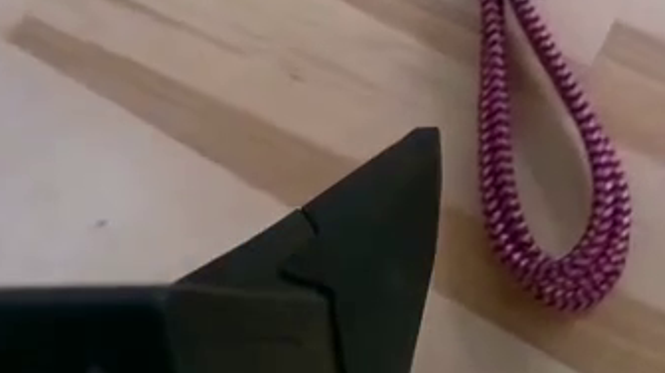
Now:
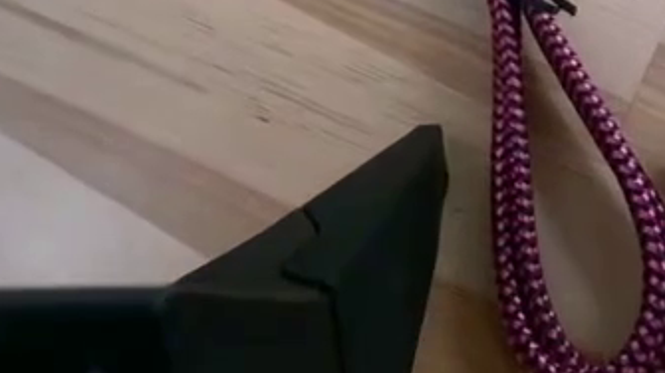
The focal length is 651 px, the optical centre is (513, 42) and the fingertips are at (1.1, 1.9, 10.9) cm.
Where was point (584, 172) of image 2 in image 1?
[550, 118]
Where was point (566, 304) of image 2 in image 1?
[542, 219]
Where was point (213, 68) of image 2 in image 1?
[251, 36]
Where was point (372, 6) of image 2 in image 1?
out of view
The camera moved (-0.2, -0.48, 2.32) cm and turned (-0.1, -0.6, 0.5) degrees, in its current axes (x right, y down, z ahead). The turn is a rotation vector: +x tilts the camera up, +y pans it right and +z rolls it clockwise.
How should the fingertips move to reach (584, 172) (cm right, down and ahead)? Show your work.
Same point in image 1: (550, 118)
Lens distortion: small
Without the rotation = (550, 118) rotated by (0.1, 0.6, -0.5) degrees = (557, 117)
Parallax in y = 117 − 172 = -55 px
Pixels from centre = 117 − 42 = 75 px
Depth = (focal length × move down − pixels from centre × move ahead) ÷ parallax = (651 × (-0.48) − 75 × 2.32) ÷ (-55) = (-312.48 − 174) ÷ (-55) = -486.48 ÷ (-55) = 8.8 cm
Right of the camera = (x − centre x) × depth ÷ focal length = (584 − 513) × 8.8 ÷ 651 = 1.0 cm
Down from the camera = (y − centre y) × depth ÷ focal length = (172 − 42) × 8.8 ÷ 651 = 1.8 cm
From the fingertips = (right, down, depth) − fingertips = (1.0, 1.8, 8.8) − (1.1, 1.9, 10.9) = (-0.1, -0.1, -2.1) cm
If I closed now, would that point be between the fingertips? yes
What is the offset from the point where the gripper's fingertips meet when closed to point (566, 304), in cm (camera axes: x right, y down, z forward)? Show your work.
Same point in image 1: (542, 219)
Lens distortion: small
Without the rotation = (542, 219) rotated by (0.1, 0.6, -0.5) degrees = (550, 218)
Parallax in y = 218 − 304 = -86 px
Pixels from centre = 218 − 42 = 176 px
Depth = (focal length × move down − pixels from centre × move ahead) ÷ parallax = (651 × (-0.48) − 176 × 2.32) ÷ (-86) = (-312.48 − 408.32) ÷ (-86) = -720.8 ÷ (-86) = 8.4 cm
Right of the camera = (x − centre x) × depth ÷ focal length = (566 − 513) × 8.4 ÷ 651 = 0.7 cm
Down from the camera = (y − centre y) × depth ÷ focal length = (304 − 42) × 8.4 ÷ 651 = 3.4 cm
From the fingertips = (right, down, depth) − fingertips = (0.7, 3.4, 8.4) − (1.1, 1.9, 10.9) = (-0.4, 1.5, -2.5) cm
If I closed now, would that point be between the fingertips? maybe
